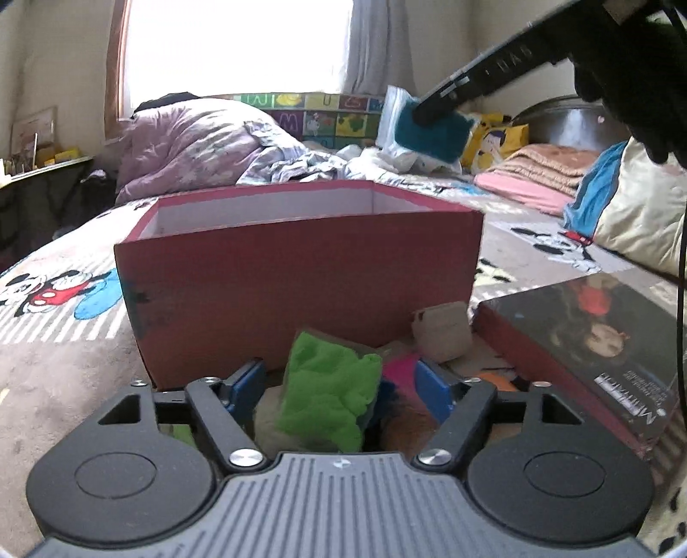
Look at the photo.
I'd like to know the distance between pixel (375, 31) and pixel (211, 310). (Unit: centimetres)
The distance is about 185.0 centimetres.

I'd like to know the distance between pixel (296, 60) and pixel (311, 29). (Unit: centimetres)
The distance is about 21.8 centimetres.

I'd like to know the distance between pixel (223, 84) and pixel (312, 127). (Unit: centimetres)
The distance is about 56.6 centimetres.

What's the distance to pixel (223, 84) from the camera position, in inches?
It's roughly 55.0 inches from the lens.

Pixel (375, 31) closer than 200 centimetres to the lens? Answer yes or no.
Yes

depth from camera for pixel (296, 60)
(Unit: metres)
Looks like 1.433 metres.

